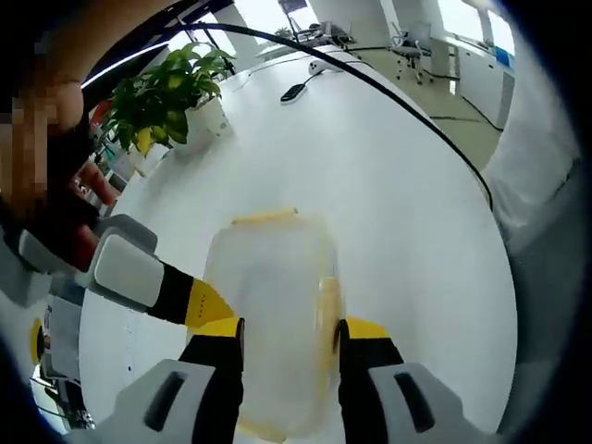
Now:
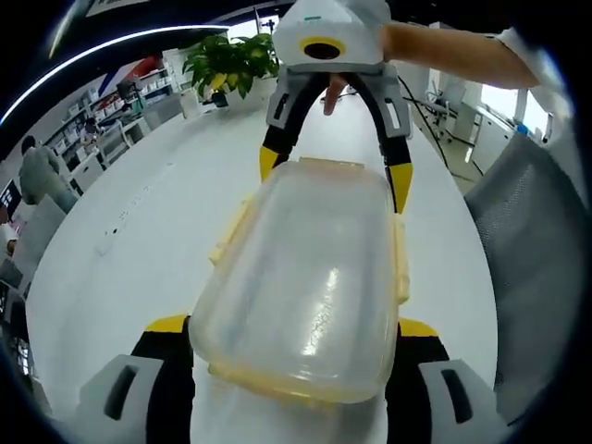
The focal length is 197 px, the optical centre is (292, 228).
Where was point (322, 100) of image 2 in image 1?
[282, 99]
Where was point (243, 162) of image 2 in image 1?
[208, 276]
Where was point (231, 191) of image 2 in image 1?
hidden
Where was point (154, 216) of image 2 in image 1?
[156, 361]
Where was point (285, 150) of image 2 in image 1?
[242, 397]
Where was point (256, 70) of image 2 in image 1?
[187, 99]
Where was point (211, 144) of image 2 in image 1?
[169, 233]
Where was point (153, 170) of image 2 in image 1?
hidden
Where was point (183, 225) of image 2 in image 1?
hidden
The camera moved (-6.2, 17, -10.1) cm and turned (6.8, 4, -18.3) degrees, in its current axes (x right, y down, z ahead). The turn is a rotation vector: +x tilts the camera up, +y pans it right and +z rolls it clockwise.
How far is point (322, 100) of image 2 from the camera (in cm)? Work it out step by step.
Same point in image 1: (282, 99)
Lens distortion: too large to triangulate
Depth ≈ 59.4 cm
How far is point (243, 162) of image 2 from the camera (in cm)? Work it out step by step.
Same point in image 1: (208, 276)
Lens distortion: too large to triangulate
Depth ≈ 33.0 cm
